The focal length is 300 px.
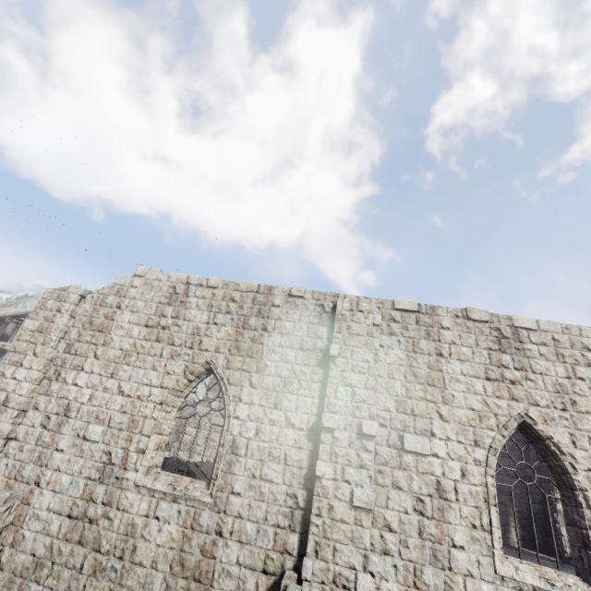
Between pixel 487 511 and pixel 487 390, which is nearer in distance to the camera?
pixel 487 511

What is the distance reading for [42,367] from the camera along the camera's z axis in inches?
345

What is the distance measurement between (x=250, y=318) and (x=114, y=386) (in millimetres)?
4389

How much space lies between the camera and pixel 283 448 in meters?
7.46

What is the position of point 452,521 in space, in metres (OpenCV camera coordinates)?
(3.43, 4.95, 6.48)

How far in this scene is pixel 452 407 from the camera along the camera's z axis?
7.52 meters

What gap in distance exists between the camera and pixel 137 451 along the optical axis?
25.6 ft

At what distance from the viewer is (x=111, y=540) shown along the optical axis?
6.94m

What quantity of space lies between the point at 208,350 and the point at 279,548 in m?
5.11

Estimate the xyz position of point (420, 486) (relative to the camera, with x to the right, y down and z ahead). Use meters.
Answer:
(2.89, 4.40, 6.82)

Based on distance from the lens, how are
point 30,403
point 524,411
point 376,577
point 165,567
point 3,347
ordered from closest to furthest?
point 376,577
point 165,567
point 524,411
point 30,403
point 3,347

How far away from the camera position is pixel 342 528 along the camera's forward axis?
6340 mm

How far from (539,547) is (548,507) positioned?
10472 mm

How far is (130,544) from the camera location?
6871 mm

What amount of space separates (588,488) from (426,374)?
393 centimetres

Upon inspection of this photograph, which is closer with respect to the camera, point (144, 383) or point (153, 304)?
point (144, 383)

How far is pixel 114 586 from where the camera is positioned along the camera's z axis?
652 centimetres

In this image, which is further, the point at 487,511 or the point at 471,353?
the point at 471,353

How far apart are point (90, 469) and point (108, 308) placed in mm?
4643

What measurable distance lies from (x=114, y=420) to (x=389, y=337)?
8.02m

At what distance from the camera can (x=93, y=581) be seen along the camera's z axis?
21.7 feet

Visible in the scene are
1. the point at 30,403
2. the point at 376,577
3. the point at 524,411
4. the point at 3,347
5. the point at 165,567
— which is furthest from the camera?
the point at 3,347

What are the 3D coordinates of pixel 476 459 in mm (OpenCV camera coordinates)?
(4260, 3868, 6973)
